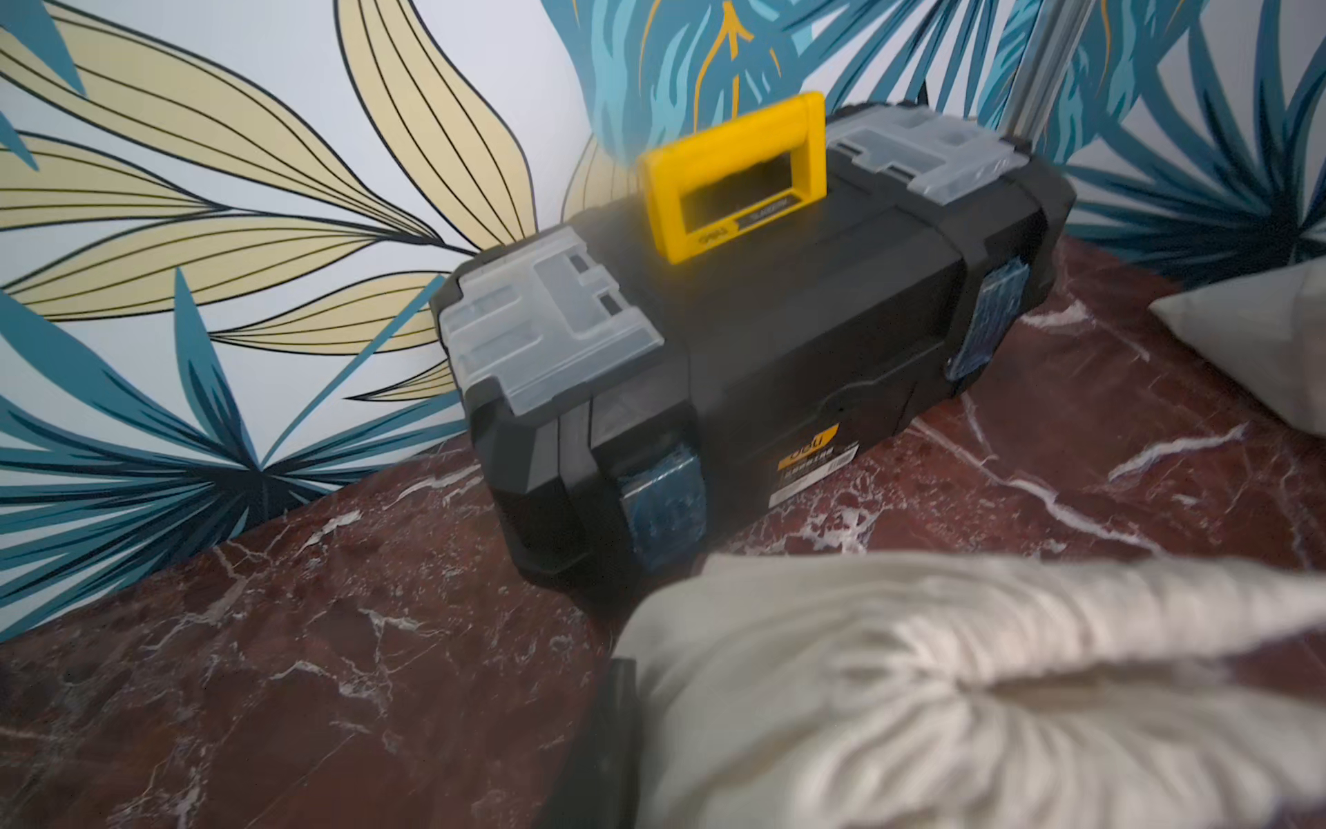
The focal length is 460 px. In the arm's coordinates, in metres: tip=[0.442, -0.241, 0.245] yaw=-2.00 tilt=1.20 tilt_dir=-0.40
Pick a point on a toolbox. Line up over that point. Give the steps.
Toolbox: at (697, 343)
Going straight down, the gripper lands at: (703, 794)
Error right in the picture ≈ 0.013 m
Error up in the picture ≈ 0.156 m
Picture right, in the arm's axes = (cos(yaw), sin(yaw)) = (cos(-2.00), sin(-2.00)) = (-0.416, -0.909)
Picture up, in the arm's axes = (-sin(yaw), cos(yaw)) = (0.909, -0.416)
Move = error right · picture right + error up · picture up = 0.013 · (-0.416, -0.909) + 0.156 · (0.909, -0.416) = (0.136, -0.077) m
Goal = tip + move = (0.442, -0.241) + (0.136, -0.077) = (0.578, -0.318) m
Distance to move = √(0.136² + (-0.077)²) = 0.156 m
Already lined up (within 0.02 m)? 0.156 ≥ 0.02, so no
